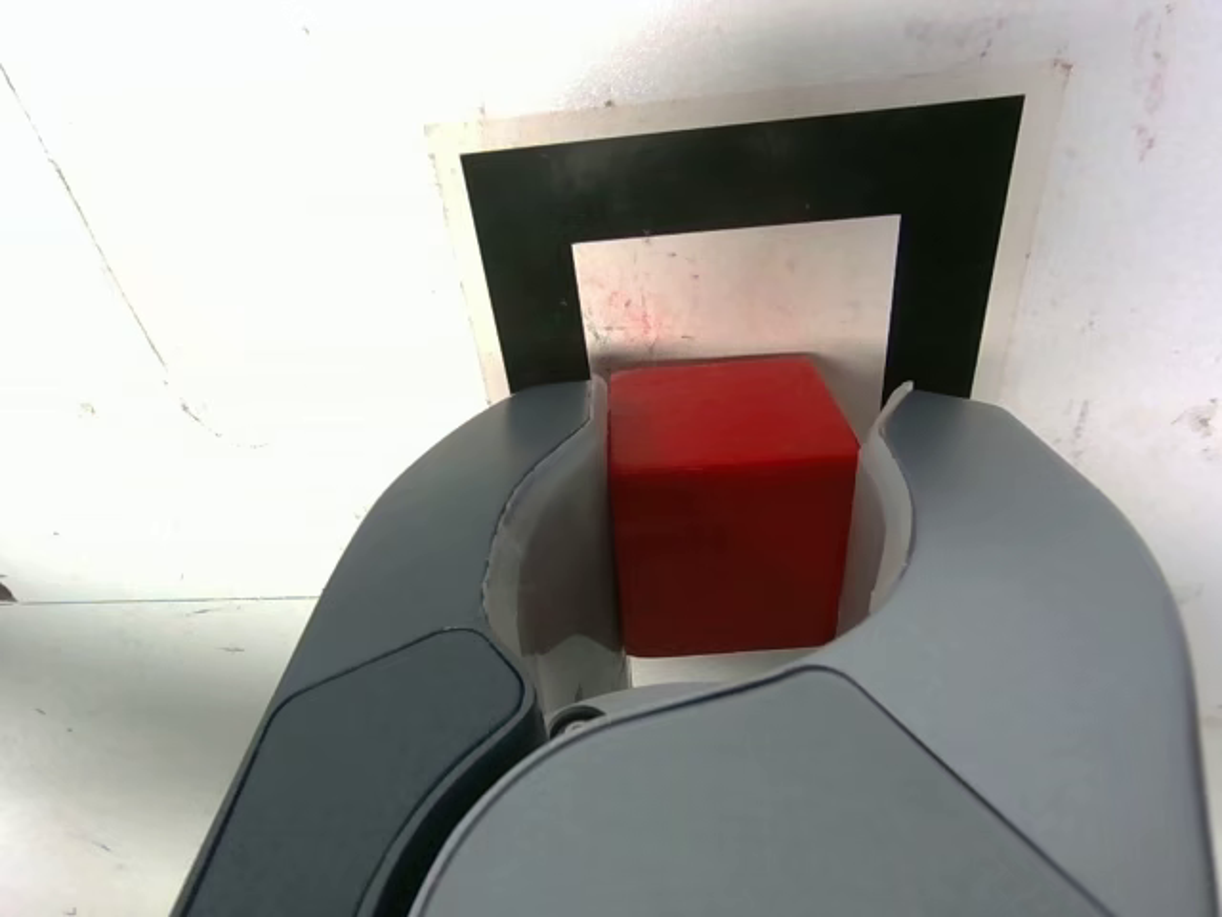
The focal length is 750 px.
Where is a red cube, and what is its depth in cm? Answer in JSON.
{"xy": [732, 472], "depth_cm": 11.3}
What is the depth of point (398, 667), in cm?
7.2
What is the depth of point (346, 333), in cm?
15.8
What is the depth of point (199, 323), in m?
0.159
